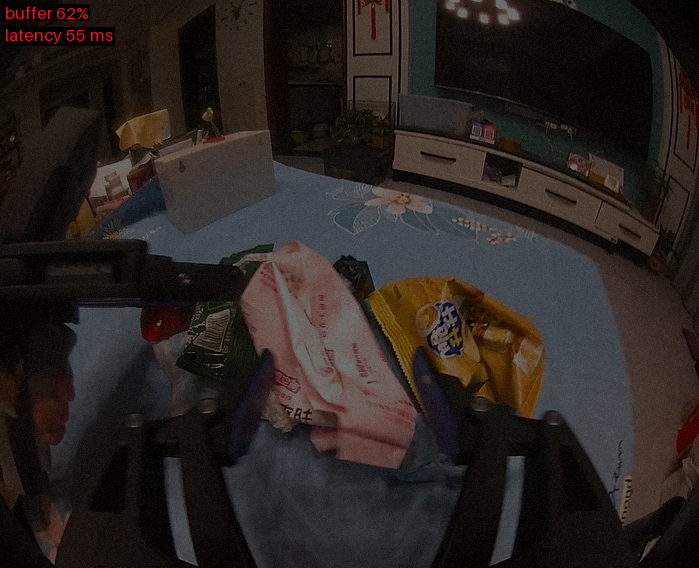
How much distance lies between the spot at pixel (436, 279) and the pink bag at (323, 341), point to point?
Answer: 86 millimetres
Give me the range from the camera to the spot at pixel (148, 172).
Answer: 495 millimetres
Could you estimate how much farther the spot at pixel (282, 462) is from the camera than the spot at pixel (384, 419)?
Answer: 32 millimetres
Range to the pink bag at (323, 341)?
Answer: 123 millimetres
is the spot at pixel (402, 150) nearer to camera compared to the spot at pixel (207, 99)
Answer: yes
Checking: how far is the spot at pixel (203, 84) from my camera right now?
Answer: 2868 millimetres
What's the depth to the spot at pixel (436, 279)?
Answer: 166 millimetres
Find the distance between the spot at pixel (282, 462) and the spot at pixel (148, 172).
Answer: 700 millimetres
